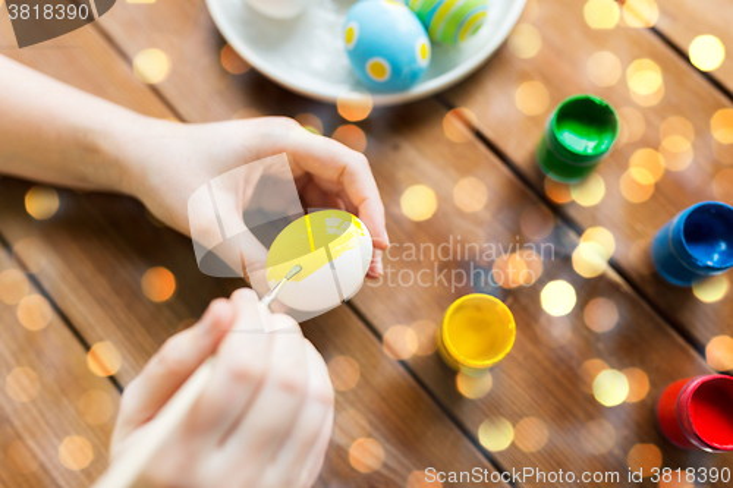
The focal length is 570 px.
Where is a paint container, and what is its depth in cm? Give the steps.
Position in the image: (576, 138)
Edge pixels: (550, 176), (604, 100)
Apparent size = sqrt((604 - 550)^2 + (176 - 100)^2) = 93 px
True size: about 4.5 cm
Depth = focal length * true size / apparent size = 570 * 4.5 / 93 = 27.6 cm
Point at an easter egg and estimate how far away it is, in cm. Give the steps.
Position in the image: (320, 260)
Edge pixels: (277, 296), (362, 223)
Apparent size = sqrt((362 - 277)^2 + (296 - 223)^2) = 112 px
True size: about 4.5 cm
Depth = focal length * true size / apparent size = 570 * 4.5 / 112 = 22.9 cm
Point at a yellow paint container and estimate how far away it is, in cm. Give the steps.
Position in the image: (475, 333)
Edge pixels: (452, 367), (499, 299)
Apparent size = sqrt((499 - 452)^2 + (367 - 299)^2) = 83 px
True size: about 3.8 cm
Depth = focal length * true size / apparent size = 570 * 3.8 / 83 = 26.1 cm
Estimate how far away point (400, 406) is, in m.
0.259
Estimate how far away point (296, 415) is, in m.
0.180
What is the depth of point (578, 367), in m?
0.264
